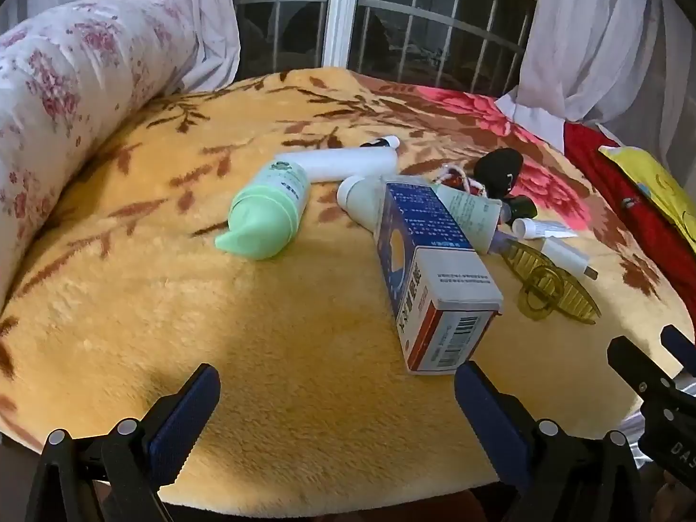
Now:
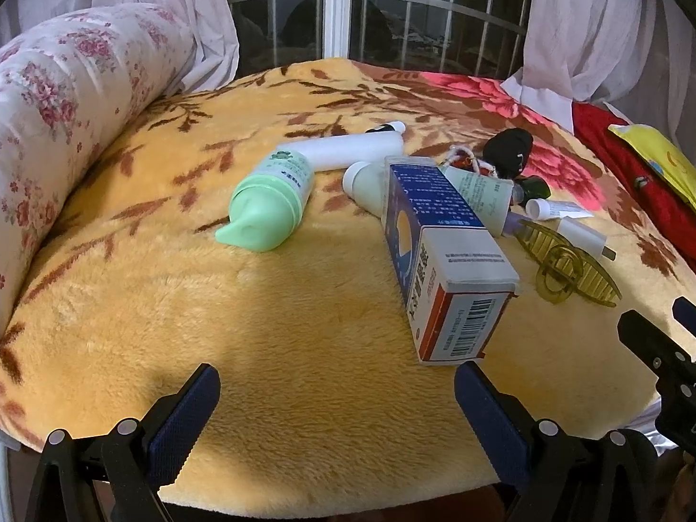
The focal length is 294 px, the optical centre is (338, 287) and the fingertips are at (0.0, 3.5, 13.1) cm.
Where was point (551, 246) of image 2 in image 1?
[535, 266]
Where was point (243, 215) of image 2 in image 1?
[243, 224]
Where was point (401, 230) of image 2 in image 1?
[395, 247]
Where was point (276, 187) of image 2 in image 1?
[275, 198]
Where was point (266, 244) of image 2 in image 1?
[262, 253]
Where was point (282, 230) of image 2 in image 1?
[279, 240]
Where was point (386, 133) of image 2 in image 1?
[381, 148]
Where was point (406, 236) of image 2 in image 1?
[399, 254]
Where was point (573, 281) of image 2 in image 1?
[554, 299]
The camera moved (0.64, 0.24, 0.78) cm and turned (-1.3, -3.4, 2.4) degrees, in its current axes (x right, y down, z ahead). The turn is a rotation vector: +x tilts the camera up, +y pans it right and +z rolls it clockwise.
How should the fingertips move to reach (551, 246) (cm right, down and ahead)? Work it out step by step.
Same point in image 1: (535, 266)
Lens distortion: too large to triangulate
Estimated depth ≈ 16.5 cm
Right of the camera ≈ 15.0 cm
Down from the camera ≈ -2.9 cm
Offset = (right, down, depth) - fingertips = (15.0, -2.9, 16.5) - (0.0, 3.5, 13.1) = (15.0, -6.4, 3.4) cm
Is that point where the fingertips would close? no
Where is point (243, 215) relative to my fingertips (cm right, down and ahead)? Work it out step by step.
Same point in image 1: (243, 224)
Lens distortion: small
Corrected for the turn = (243, 224) rotated by (1.3, 3.4, -2.4) degrees = (259, 222)
Shift in x = 259 - 243 = 16 px
Pixels from centre = 259 - 338 = -79 px
Depth = (focal length · move right - pixels from centre · move ahead) / shift = (294 · 0.64 - (-79) · 0.78) / 16 = (188.16 - (-61.62)) / 16 = 249.78 / 16 = 15.6 cm
Right of the camera ≈ -5.4 cm
Down from the camera ≈ -4.0 cm
Offset = (right, down, depth) - fingertips = (-5.4, -4.0, 15.6) - (0.0, 3.5, 13.1) = (-5.4, -7.5, 2.5) cm
Is that point where the fingertips would close? no
